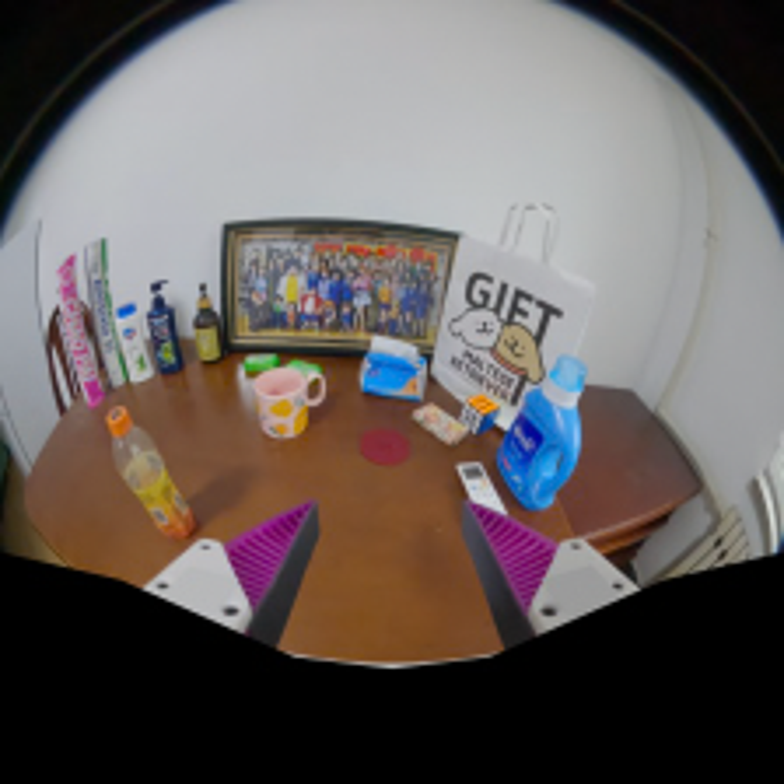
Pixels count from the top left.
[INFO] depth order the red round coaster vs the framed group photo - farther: The framed group photo
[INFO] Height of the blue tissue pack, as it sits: 8.9 centimetres
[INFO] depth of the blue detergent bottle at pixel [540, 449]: 42.5 centimetres
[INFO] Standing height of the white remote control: 2.0 centimetres
